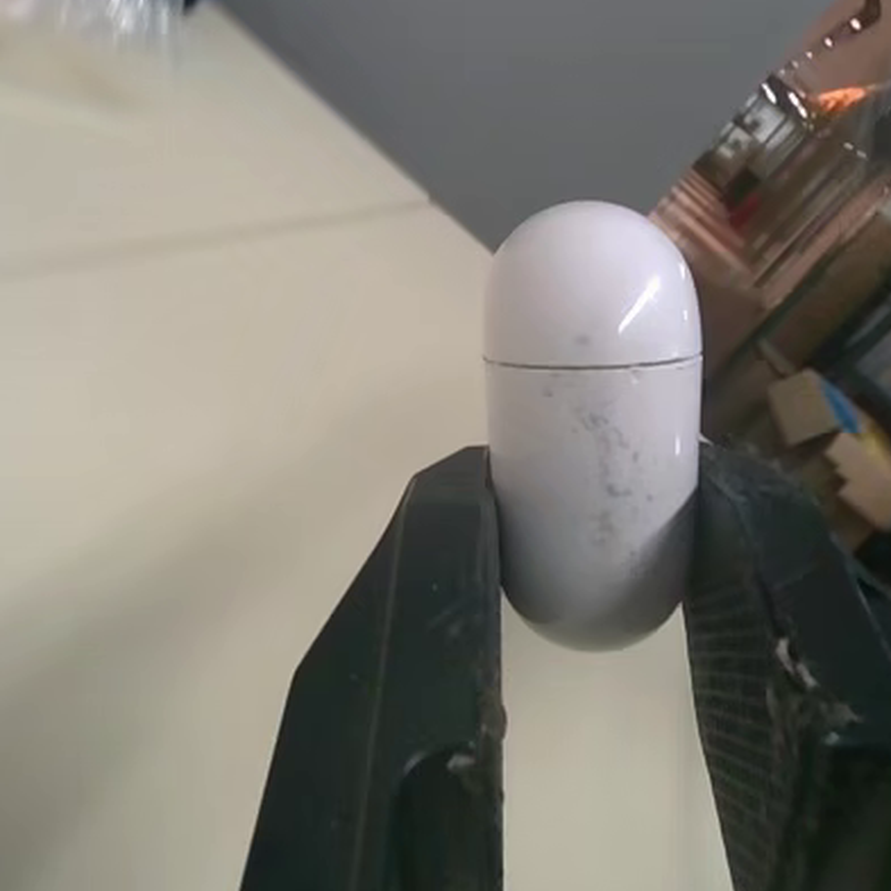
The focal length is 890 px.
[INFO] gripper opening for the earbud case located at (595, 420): 0.020 m
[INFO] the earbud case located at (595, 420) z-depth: 0.078 m
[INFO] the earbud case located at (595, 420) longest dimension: 0.042 m
